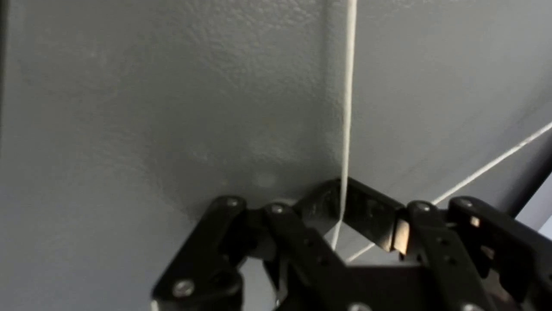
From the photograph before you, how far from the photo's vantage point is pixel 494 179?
22.6cm

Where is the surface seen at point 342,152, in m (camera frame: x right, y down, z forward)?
(0.029, -0.002, 0.144)

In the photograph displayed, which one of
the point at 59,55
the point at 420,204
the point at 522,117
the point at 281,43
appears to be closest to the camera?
the point at 59,55

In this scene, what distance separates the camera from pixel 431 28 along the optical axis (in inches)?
5.01

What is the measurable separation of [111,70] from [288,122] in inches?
2.39

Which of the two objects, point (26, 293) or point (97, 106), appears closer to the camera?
point (97, 106)

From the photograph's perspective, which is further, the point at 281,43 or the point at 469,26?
the point at 469,26

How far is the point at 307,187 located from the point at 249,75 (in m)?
0.065

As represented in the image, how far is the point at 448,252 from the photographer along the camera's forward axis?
91mm

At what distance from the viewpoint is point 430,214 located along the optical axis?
118 mm

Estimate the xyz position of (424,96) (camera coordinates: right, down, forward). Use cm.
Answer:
(6.7, -2.8, 14.6)

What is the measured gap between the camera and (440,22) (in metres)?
0.128

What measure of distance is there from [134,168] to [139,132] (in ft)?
0.042

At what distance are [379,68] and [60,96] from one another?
0.357 ft

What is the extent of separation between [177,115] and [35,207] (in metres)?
0.050

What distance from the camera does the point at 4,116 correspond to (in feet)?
0.264

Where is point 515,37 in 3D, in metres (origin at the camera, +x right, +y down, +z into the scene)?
(0.112, -0.057, 0.150)

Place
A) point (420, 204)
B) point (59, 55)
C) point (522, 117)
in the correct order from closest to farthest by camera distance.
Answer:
point (59, 55)
point (420, 204)
point (522, 117)

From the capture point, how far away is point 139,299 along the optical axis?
133mm

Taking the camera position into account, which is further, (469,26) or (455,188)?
(455,188)

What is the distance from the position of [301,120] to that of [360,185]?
1.81 inches

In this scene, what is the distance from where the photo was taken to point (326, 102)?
0.402 ft

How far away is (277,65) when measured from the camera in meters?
0.105
